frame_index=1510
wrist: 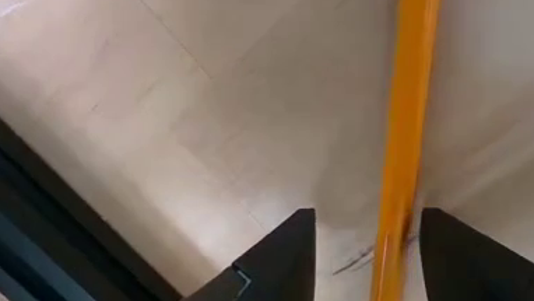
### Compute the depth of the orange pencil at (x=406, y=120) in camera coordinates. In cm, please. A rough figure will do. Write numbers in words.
Nine centimetres

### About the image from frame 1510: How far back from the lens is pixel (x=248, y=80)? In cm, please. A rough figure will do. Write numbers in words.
Ten centimetres

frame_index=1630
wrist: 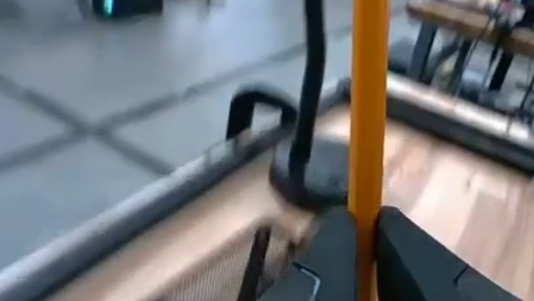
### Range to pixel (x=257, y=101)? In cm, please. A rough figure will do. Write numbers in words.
Sixty-one centimetres

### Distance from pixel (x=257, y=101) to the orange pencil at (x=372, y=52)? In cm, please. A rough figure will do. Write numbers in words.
Fifty-two centimetres

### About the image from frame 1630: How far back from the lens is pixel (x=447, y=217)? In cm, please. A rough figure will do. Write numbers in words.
Forty-nine centimetres

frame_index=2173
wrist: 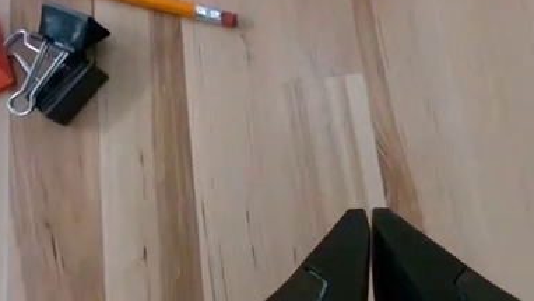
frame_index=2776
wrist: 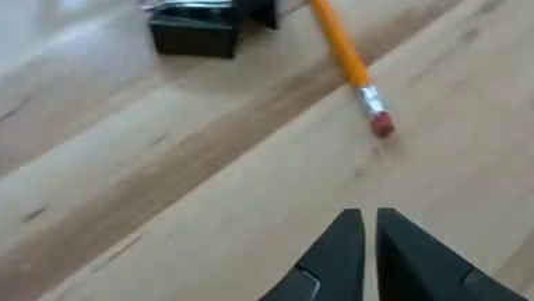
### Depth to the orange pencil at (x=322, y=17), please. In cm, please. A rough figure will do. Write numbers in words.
Eighteen centimetres

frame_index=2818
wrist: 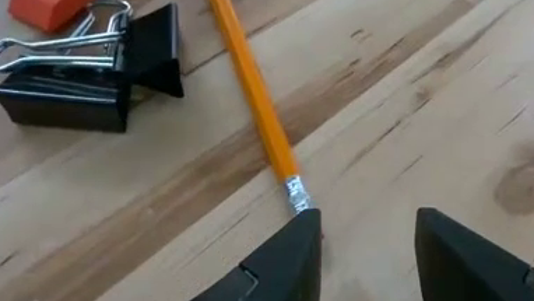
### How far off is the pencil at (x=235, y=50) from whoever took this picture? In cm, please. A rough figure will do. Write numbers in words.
Sixteen centimetres

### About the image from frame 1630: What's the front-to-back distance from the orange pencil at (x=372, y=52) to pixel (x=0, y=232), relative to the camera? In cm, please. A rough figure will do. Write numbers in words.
One hundred forty-nine centimetres

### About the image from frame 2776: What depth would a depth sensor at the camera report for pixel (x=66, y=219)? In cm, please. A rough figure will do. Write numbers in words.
Fourteen centimetres

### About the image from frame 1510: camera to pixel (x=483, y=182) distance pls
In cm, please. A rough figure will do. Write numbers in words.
Nine centimetres

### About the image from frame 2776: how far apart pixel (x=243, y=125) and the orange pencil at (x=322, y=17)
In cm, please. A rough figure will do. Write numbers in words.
Six centimetres

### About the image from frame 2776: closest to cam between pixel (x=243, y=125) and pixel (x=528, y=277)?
Pixel (x=528, y=277)

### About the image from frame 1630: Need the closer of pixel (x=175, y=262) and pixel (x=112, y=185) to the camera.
Pixel (x=175, y=262)

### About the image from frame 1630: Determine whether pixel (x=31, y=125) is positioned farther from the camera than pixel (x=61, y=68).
No

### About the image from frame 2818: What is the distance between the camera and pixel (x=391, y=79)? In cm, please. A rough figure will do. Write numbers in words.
Sixteen centimetres

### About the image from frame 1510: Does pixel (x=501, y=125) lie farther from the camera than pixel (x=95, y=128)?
No

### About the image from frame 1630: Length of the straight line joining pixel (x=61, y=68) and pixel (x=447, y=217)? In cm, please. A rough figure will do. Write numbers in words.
Two hundred sixty-four centimetres

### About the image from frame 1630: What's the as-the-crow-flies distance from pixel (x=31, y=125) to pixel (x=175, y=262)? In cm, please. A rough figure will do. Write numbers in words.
Two hundred one centimetres

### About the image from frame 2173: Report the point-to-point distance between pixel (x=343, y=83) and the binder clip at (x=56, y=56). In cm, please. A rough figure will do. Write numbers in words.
Thirteen centimetres

